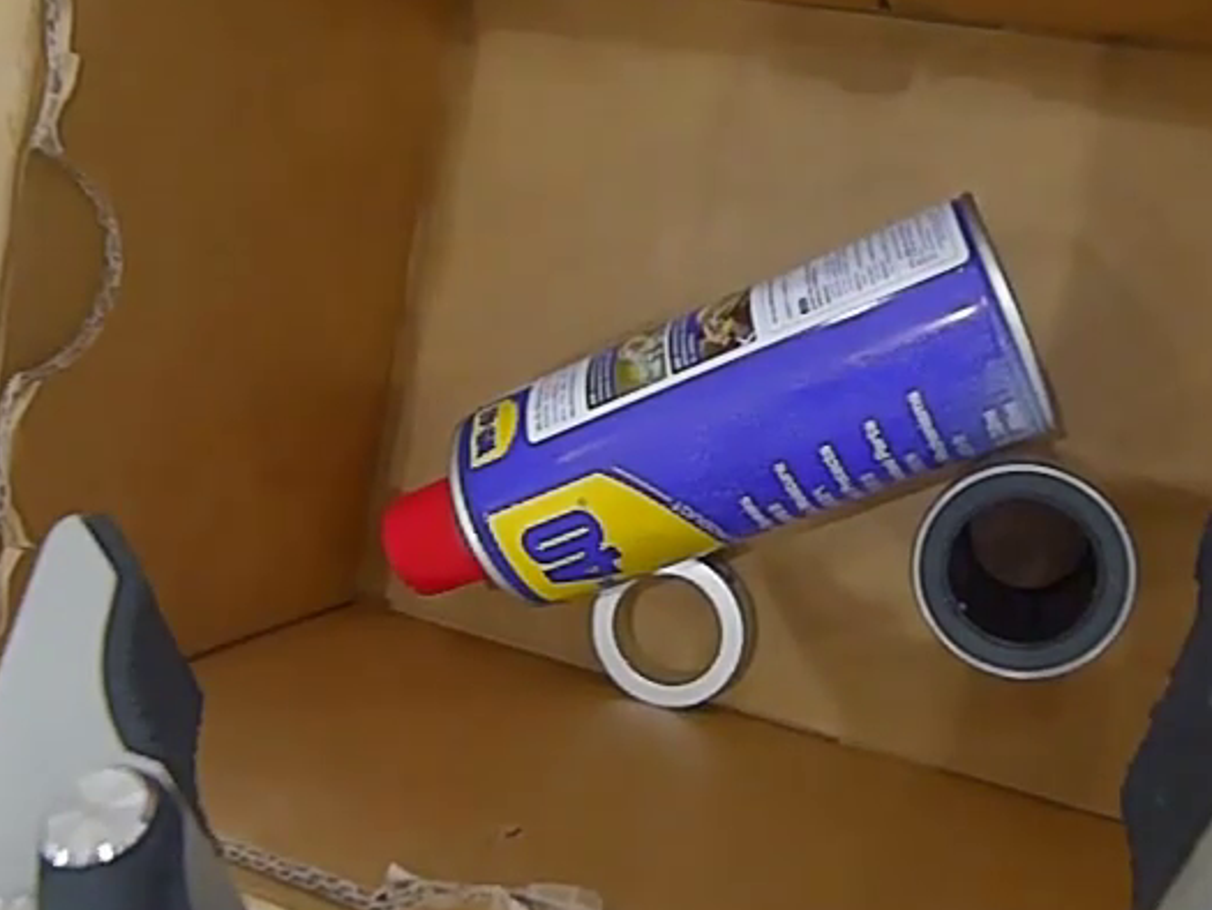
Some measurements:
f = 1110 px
When the small white tape roll @ <675, 636> and the grey-black roll @ <1019, 567> are compared by camera distance, the farther is the small white tape roll.
Measured across, the grey-black roll @ <1019, 567> comes to fifty-two millimetres.
